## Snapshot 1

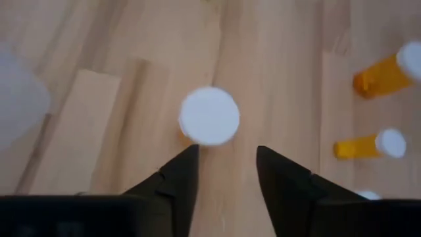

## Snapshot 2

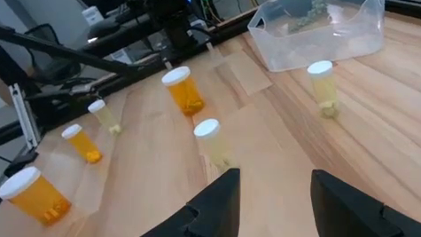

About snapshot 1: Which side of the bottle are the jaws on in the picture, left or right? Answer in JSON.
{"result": "left"}
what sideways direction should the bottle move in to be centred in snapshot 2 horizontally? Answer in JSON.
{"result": "left"}
